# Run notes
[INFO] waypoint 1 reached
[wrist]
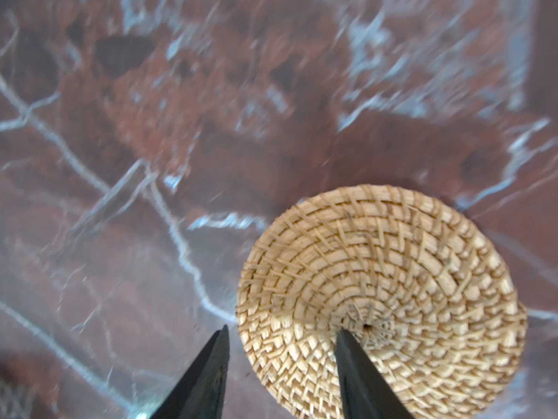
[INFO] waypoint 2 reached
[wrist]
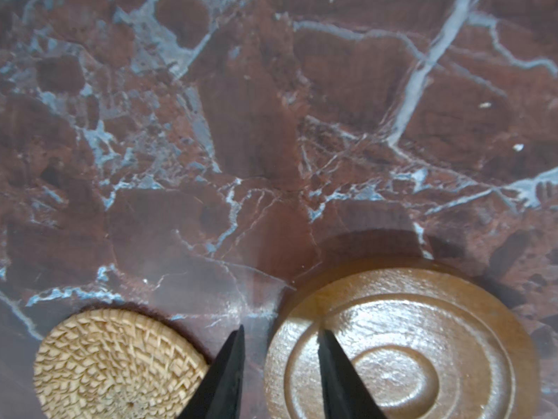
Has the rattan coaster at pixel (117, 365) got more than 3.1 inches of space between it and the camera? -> yes
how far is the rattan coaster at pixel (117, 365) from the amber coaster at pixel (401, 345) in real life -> 5.3 inches
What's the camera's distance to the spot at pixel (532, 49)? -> 2.9 inches
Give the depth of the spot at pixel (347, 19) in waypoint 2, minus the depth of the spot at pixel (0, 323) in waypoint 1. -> -2.8 inches
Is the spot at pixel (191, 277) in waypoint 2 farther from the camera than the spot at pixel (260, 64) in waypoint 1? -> yes
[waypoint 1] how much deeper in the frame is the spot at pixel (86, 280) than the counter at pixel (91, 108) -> 0.8 inches
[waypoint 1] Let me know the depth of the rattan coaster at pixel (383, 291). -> 3.5 inches
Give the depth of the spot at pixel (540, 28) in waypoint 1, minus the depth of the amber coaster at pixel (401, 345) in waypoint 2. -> -1.1 inches
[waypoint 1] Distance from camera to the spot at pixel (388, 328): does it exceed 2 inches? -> yes
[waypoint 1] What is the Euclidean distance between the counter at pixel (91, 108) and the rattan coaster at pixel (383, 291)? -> 5.5 inches
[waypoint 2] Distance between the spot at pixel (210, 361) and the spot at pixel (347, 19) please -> 5.8 inches
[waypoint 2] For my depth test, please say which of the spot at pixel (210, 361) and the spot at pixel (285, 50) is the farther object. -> the spot at pixel (210, 361)
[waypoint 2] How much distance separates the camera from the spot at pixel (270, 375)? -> 4.1 inches
